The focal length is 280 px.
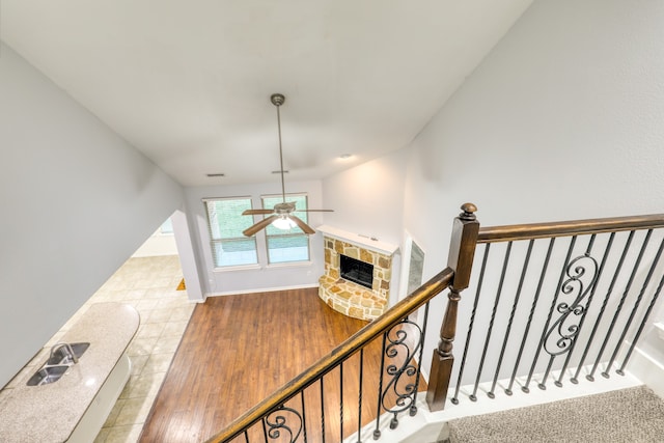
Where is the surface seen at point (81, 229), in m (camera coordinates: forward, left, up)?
(2.24, 2.00, -0.07)

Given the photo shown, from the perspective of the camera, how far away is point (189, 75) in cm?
214

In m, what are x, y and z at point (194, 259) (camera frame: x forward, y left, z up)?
(5.56, 2.73, -0.76)

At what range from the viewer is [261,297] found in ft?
20.0

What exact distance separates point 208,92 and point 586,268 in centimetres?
300

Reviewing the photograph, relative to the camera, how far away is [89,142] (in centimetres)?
240

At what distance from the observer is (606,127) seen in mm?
1522

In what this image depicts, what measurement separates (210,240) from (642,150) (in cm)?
604

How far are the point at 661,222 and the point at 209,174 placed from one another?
15.9ft

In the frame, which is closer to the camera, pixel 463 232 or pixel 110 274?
pixel 463 232

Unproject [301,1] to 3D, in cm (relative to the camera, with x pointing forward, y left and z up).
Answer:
(167, 18, 131)

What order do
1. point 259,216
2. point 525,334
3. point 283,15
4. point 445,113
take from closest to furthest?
1. point 525,334
2. point 283,15
3. point 445,113
4. point 259,216

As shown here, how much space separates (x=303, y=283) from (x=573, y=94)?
562cm

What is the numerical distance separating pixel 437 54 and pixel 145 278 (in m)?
7.46

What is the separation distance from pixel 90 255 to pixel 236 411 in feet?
8.95

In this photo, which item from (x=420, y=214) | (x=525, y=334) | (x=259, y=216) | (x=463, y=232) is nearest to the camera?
(x=463, y=232)

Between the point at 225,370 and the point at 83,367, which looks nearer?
the point at 83,367

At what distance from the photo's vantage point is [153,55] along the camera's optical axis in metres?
1.91

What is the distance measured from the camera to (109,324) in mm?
3795

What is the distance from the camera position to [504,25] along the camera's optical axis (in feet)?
6.97

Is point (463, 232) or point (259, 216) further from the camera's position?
point (259, 216)

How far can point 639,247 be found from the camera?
146cm

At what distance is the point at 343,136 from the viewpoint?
351cm
